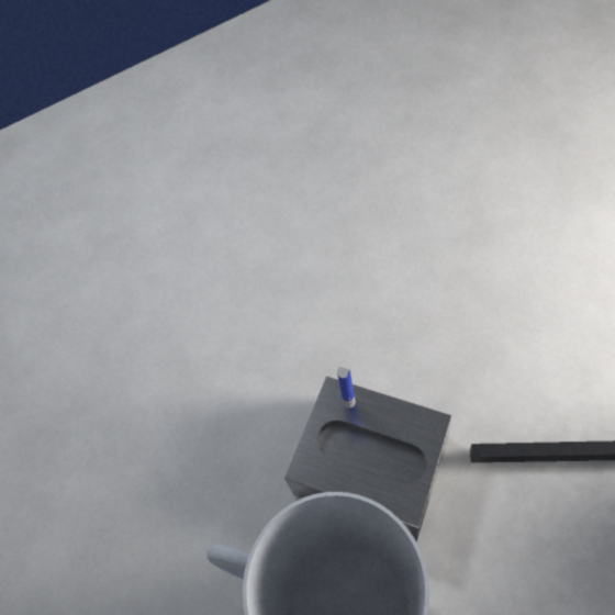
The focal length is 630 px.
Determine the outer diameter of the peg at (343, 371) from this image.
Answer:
approx. 0.4 inches
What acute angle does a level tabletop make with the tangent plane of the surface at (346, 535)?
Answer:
approx. 86°
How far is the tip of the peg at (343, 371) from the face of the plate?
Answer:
approx. 2.1 inches
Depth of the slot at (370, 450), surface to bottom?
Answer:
approx. 0.4 inches
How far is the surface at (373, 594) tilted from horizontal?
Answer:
approx. 0°
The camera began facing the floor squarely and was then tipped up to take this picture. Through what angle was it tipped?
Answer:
approx. 32°
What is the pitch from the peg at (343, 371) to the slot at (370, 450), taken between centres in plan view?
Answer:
approx. 1.6 inches
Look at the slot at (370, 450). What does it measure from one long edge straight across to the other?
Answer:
approx. 1.1 inches
